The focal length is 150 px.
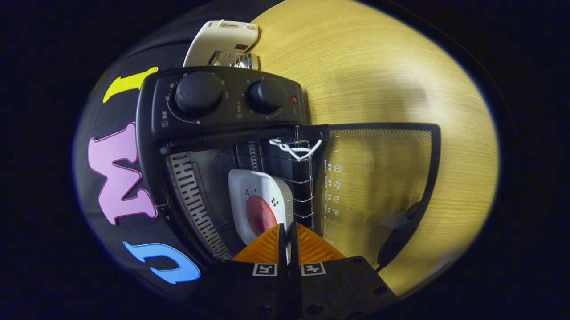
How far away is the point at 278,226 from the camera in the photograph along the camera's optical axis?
5.42 inches

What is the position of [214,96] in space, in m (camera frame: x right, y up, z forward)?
(-0.052, 0.056, 0.082)

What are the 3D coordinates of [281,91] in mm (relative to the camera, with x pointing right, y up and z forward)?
(-7, 84, 126)

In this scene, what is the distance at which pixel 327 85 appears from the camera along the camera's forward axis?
15.5 cm

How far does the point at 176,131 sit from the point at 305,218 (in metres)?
0.18

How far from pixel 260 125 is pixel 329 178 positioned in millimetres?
114

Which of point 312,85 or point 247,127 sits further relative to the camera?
point 312,85

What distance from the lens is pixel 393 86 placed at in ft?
0.34

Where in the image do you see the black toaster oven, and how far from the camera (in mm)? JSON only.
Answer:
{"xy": [222, 100], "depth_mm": 97}

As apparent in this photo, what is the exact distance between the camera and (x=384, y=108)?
0.12 meters

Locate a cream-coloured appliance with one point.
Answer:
(222,38)

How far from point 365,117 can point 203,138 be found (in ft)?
0.53

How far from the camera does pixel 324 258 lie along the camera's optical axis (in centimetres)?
7.8

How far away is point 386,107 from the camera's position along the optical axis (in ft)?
0.39

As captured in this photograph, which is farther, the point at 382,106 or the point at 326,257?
the point at 382,106

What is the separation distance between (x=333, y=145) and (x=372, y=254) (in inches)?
8.49

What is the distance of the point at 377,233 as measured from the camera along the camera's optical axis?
15.8 cm

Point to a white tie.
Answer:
[295,152]

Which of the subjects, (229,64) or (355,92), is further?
(229,64)

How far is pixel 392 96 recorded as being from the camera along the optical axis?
11.0 cm

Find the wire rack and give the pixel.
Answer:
[303,189]

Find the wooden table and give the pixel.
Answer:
(378,66)

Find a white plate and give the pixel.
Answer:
(258, 186)
